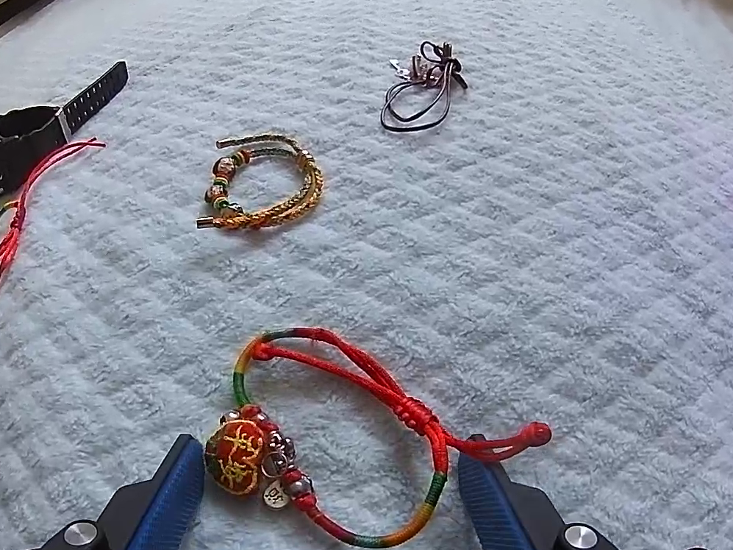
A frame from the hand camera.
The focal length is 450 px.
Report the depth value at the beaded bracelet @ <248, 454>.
About 11.1 cm.
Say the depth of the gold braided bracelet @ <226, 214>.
About 16.5 cm.
